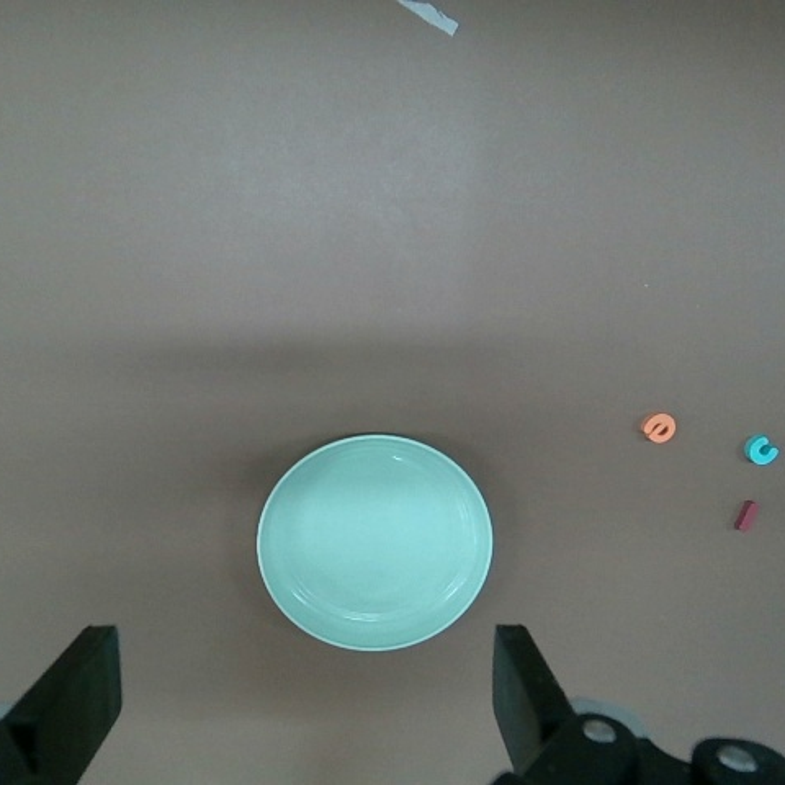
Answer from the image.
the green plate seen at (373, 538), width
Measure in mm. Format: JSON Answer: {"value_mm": 197}
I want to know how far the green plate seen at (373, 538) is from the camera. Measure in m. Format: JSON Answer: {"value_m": 0.551}
